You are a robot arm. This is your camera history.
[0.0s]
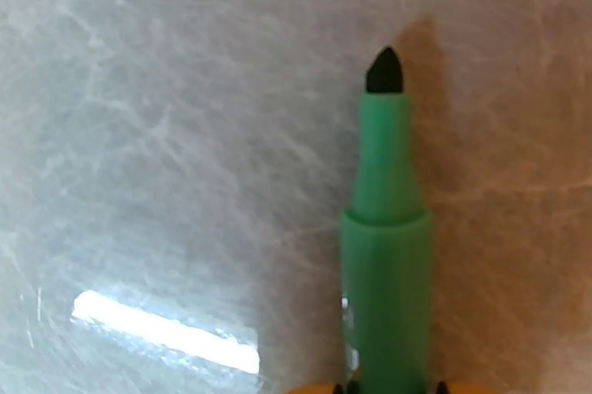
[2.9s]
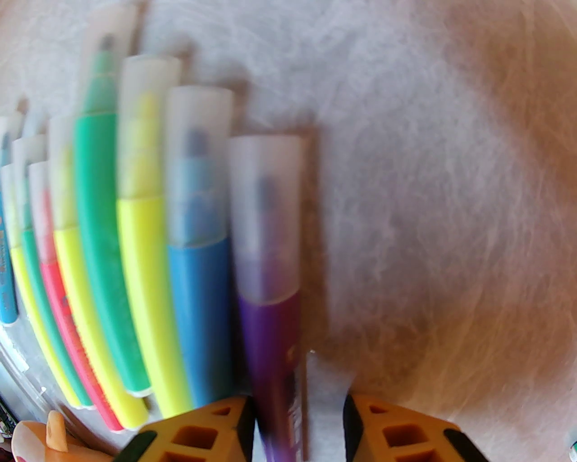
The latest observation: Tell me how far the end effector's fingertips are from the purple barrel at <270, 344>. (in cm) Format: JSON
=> {"estimate_cm": 3.2}
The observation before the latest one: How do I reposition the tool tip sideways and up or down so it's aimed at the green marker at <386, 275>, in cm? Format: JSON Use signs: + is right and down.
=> {"right_cm": 0.0, "down_cm": -2.8}
